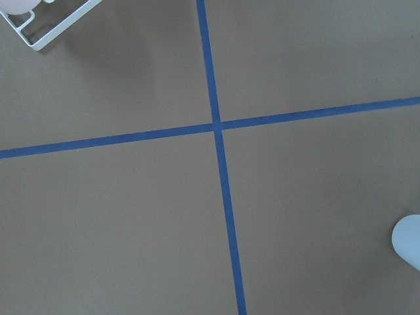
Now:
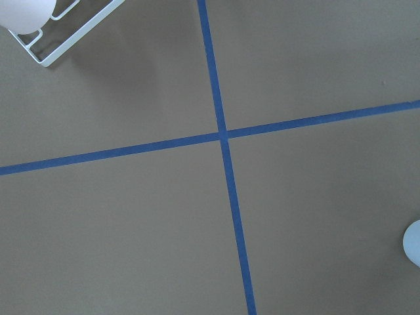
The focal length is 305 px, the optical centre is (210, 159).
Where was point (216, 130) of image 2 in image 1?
[211, 121]
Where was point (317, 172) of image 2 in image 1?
[309, 166]
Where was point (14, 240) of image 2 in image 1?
[0, 227]
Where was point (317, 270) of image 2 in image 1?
[306, 263]
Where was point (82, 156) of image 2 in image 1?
[72, 143]
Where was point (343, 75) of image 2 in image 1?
[338, 69]
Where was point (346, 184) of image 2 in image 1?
[338, 178]
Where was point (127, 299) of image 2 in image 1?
[116, 289]
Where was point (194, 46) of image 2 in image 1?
[190, 35]
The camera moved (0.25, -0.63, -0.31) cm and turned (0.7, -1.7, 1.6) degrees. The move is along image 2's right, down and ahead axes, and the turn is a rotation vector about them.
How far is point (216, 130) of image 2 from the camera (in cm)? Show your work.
In image 1: (211, 121)
Lens distortion: small
Without the rotation = (211, 121) rotated by (-0.7, 1.7, -1.6) degrees = (219, 125)
Shift in y = 125 - 130 = -5 px, too small to triangulate
Depth: about 37.5 cm
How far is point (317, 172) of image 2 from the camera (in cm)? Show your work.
In image 1: (309, 166)
Lens distortion: small
Without the rotation = (309, 166) rotated by (-0.7, 1.7, -1.6) degrees = (319, 167)
Shift in y = 167 - 172 = -5 px, too small to triangulate
Depth: about 37.3 cm
